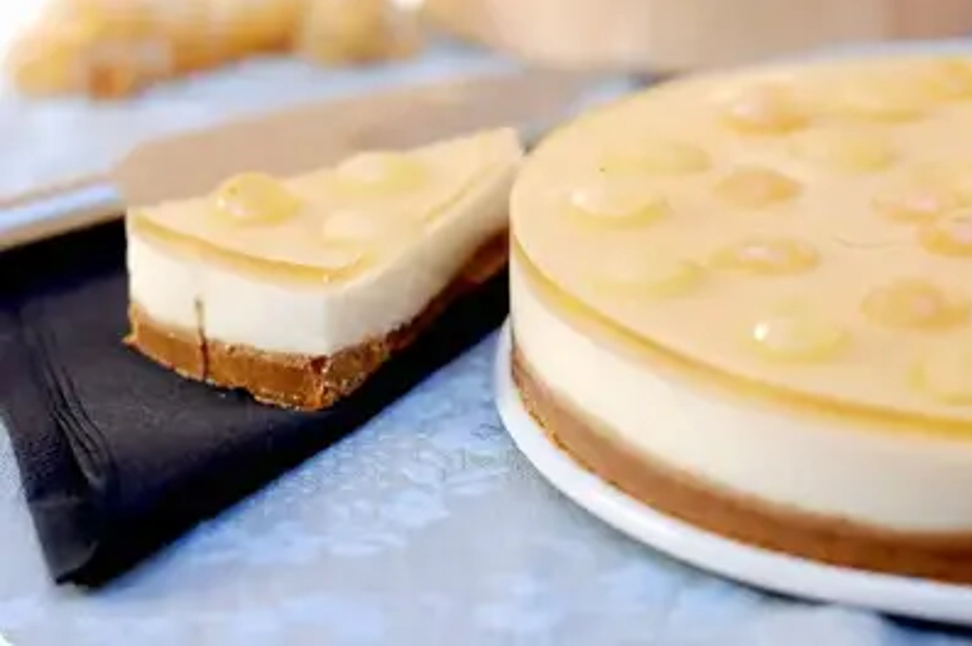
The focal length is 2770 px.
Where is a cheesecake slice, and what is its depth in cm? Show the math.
Location: (319, 267)
Opposite edges: (128, 336), (505, 199)
Apparent size = √((505 - 128)² + (336 - 199)²) = 401 px
Real size ≈ 9.6 cm
Distance = focal length × real size / apparent size = 2770 × 9.6 / 401 = 66.3 cm
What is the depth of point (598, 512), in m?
0.601
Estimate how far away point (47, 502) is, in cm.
60.5
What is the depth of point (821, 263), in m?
0.620
